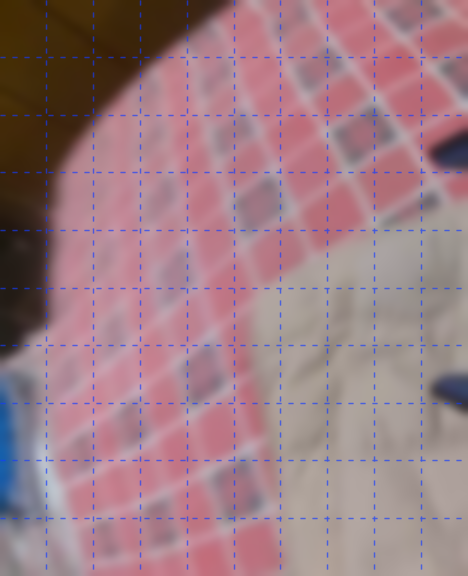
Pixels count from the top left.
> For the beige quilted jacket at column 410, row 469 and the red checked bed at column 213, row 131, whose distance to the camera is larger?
red checked bed
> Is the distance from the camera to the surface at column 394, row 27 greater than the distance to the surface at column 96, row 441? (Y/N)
N
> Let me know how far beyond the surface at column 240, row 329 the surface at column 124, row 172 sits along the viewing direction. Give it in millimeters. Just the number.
178
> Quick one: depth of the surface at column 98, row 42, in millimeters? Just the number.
1298
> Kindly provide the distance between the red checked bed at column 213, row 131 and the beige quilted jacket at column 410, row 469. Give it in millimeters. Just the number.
354
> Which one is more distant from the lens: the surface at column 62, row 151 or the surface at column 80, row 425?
surface at column 62, row 151
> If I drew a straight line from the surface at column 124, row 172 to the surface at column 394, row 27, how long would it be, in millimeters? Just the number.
350
